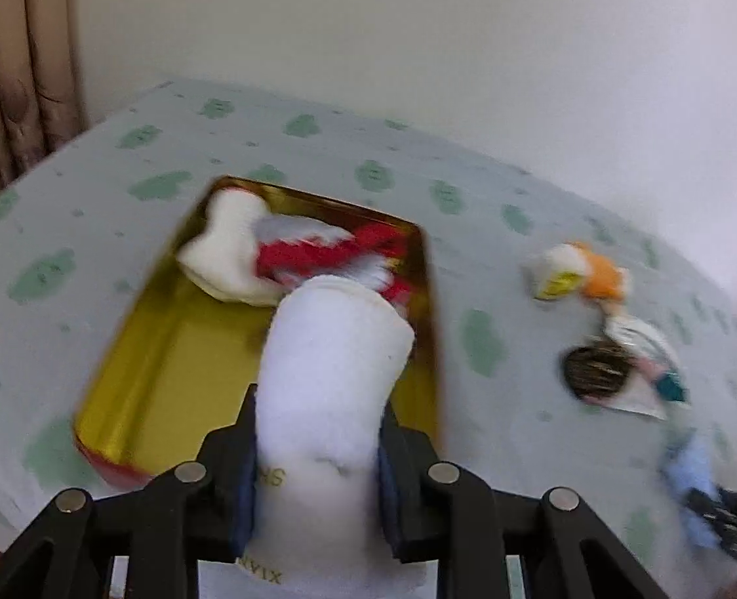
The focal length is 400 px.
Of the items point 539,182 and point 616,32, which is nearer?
point 616,32

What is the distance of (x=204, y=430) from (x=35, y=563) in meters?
0.181

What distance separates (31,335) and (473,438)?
0.319 metres

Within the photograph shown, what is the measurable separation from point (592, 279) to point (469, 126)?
0.988ft

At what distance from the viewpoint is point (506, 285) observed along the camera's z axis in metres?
0.396

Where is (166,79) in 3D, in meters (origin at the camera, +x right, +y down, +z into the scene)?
(-0.338, -0.382, 0.554)

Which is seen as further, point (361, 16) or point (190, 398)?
point (361, 16)

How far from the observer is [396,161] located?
1.653 feet

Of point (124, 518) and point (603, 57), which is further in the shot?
point (603, 57)

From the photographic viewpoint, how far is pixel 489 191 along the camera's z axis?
0.520 metres

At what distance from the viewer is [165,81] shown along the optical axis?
21.92 inches

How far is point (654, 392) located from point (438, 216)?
1.030 feet

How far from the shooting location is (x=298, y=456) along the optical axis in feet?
0.301

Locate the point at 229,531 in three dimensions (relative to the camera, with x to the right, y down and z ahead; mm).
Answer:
(-25, 45, 65)

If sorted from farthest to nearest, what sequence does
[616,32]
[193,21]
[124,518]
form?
[193,21] → [616,32] → [124,518]

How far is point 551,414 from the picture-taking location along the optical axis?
0.989ft

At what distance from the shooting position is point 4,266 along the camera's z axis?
0.228m

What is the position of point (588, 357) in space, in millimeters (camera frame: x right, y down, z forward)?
(201, 53, 325)

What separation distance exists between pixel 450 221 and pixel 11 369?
0.439m

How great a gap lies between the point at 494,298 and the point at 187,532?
356mm

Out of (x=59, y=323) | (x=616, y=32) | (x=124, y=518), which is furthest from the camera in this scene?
(x=616, y=32)

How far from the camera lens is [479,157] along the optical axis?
57.8 cm

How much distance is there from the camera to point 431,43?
476mm
